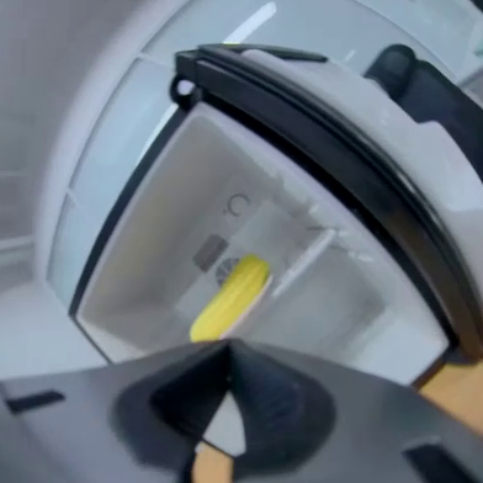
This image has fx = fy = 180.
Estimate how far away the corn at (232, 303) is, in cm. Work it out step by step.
Actual size ≈ 4.2 cm
Endpoints: (218, 293), (243, 312)
Size in pixels = √((243 - 218)² + (312 - 293)²) = 31 px
Depth = focal length · actual size / size in pixels = 180 · 4.2 / 31 = 24.4 cm
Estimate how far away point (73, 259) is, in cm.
112.4
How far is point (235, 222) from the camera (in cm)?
37.5
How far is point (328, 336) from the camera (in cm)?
34.8
